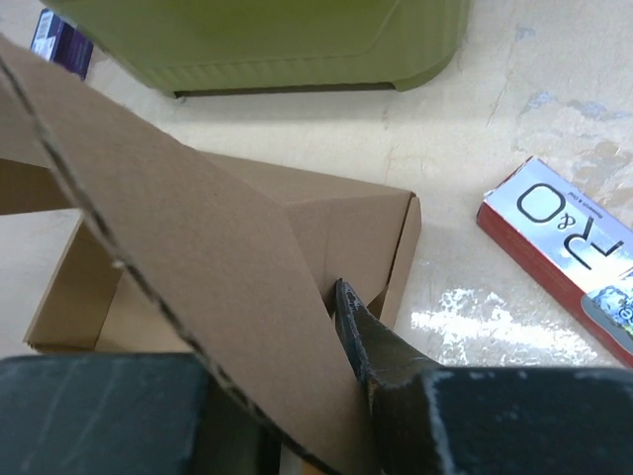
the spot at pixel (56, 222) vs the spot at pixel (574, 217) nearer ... the spot at pixel (574, 217)
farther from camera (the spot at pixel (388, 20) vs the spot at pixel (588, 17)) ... the spot at pixel (588, 17)
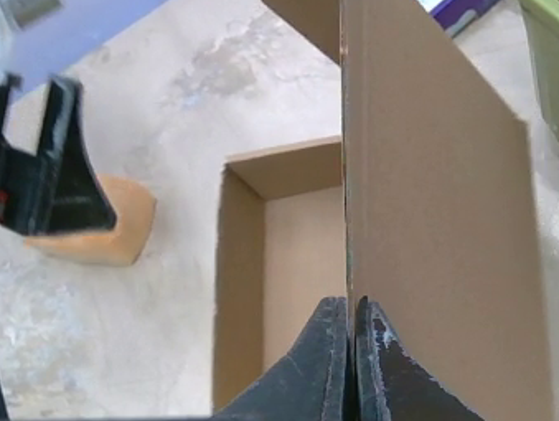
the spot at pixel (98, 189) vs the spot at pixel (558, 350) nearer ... the spot at pixel (558, 350)
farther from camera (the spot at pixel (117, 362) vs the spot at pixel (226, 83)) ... the spot at pixel (226, 83)
